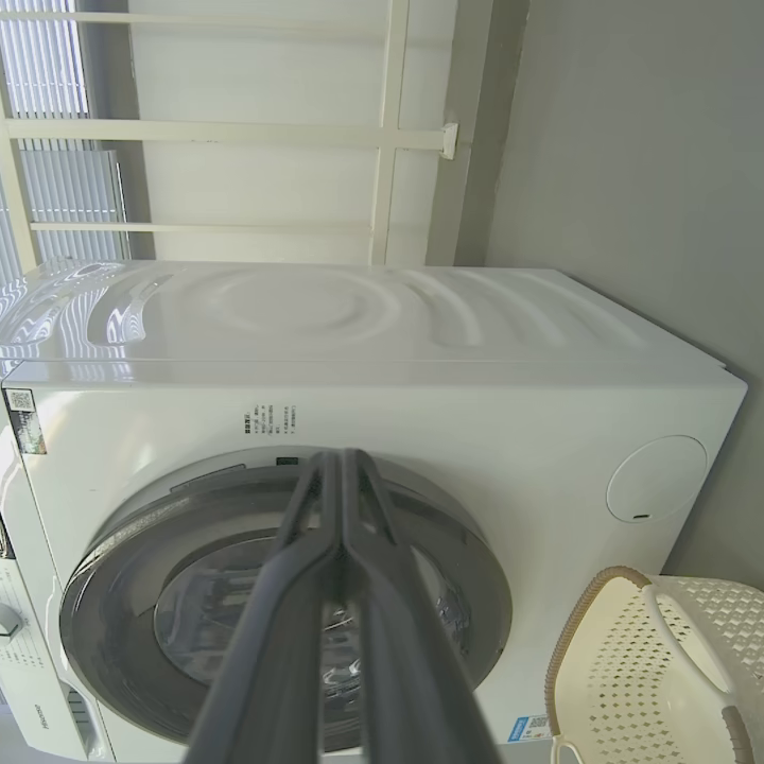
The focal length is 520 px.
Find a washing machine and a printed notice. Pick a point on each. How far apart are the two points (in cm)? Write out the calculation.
Washing machine: at (115, 412), depth ≈ 41.6 cm
Printed notice: at (270, 420), depth ≈ 42.7 cm
Offset across the image ≈ 12.4 cm
Depth offset = 42.7 − 41.6 = 1.1 cm
Straight-line distance = √(offset across the image² + depth offset²) = √(12.4² + 1.1²) = 12.4 cm
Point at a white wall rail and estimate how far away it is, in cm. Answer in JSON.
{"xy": [379, 136], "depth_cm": 88.4}
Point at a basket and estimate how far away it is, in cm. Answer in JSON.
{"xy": [643, 698], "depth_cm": 57.6}
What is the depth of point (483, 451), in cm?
45.2
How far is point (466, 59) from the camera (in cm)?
84.1
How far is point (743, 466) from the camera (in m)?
0.472
